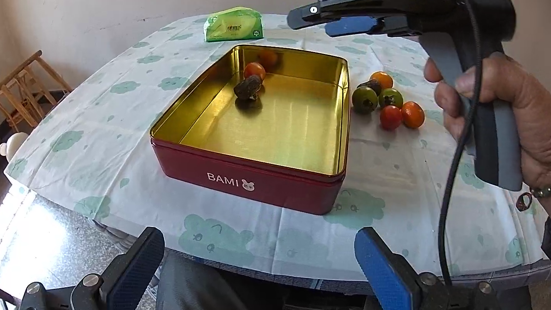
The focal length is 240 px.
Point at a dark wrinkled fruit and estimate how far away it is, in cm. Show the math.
Position in the image: (245, 90)
Edge pixels: (237, 97), (262, 81)
Apparent span = √((262 − 237)² + (97 − 81)²) = 30 px
Actual span ≈ 3.9 cm
Depth = focal length × actual span / apparent span = 240 × 3.9 / 30 = 31.2 cm
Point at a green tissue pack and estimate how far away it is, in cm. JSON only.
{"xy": [234, 24], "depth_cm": 47.3}
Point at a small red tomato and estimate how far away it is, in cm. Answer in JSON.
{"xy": [390, 118], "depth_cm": 26.2}
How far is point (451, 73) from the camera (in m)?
0.109
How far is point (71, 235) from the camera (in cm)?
80.1
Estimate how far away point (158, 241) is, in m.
0.100
